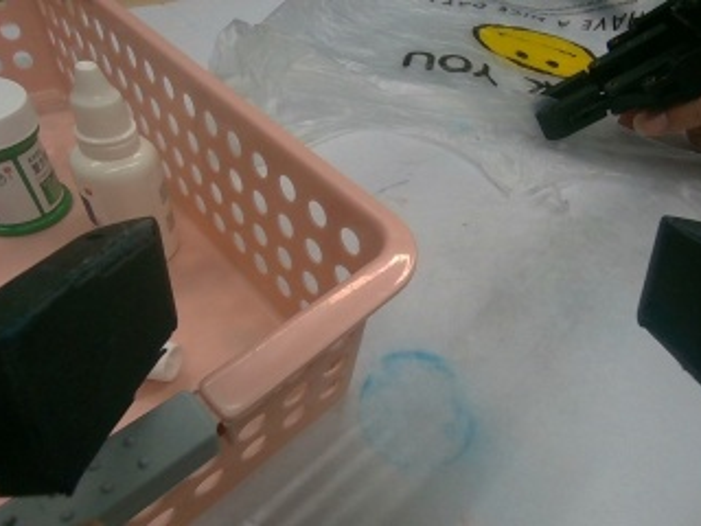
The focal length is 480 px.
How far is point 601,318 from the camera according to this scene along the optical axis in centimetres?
21.8

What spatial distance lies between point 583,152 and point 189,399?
30.8cm

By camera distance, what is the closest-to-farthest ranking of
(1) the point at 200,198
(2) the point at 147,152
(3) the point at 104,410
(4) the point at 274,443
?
(3) the point at 104,410 → (4) the point at 274,443 → (2) the point at 147,152 → (1) the point at 200,198

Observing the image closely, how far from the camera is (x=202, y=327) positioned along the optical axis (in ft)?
0.643

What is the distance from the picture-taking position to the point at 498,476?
0.546 feet

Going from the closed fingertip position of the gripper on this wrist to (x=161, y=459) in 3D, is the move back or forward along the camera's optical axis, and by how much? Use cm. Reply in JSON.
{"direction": "back", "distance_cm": 2.8}

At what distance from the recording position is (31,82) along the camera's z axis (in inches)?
11.36

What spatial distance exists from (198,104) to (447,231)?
137mm

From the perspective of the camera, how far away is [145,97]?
0.208m

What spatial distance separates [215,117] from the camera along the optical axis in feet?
0.557

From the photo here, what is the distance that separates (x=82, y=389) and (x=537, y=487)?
0.157 metres

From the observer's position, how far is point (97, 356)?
0.222 ft

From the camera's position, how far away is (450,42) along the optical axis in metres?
0.402

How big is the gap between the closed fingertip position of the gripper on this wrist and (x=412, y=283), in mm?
119

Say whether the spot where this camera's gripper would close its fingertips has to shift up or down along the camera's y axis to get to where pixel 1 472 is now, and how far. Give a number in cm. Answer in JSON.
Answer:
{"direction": "down", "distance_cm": 2.9}

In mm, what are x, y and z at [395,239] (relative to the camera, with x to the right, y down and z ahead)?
(12, -6, 123)

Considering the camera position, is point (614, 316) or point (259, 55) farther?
point (259, 55)

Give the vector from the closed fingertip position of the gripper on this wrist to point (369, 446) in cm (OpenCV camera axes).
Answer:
(-0.5, 7.0, 6.4)

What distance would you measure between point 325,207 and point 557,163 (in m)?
0.217

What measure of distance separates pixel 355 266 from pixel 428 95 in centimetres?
23.8

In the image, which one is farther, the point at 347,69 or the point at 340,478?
the point at 347,69

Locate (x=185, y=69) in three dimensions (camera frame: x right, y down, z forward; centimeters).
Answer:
(-5.8, -6.9, 17.3)

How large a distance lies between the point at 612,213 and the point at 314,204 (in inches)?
8.22

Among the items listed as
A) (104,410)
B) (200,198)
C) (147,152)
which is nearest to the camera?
(104,410)

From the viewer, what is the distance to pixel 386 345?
201 millimetres

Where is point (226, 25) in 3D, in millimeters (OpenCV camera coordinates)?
(-99, -192, 390)
